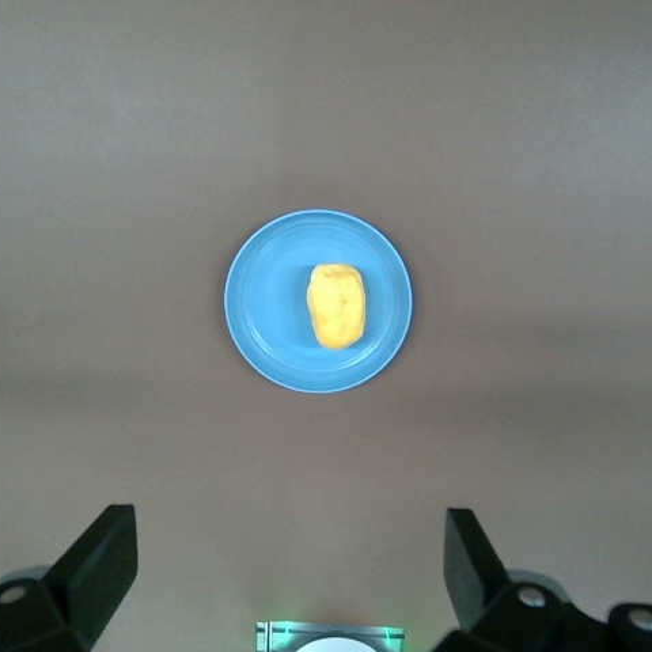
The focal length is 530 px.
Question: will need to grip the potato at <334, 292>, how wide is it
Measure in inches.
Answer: The potato at <334, 292>: about 2.2 inches.

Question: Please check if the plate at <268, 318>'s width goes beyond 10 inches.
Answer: No.

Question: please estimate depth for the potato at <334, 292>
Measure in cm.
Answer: The depth is 52.6 centimetres.

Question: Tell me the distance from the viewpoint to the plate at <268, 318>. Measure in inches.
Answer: It's 22.8 inches away.

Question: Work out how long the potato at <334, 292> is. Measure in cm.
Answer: About 8.6 centimetres, I think.

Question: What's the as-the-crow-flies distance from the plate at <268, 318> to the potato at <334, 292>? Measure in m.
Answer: My estimate is 0.094 metres.

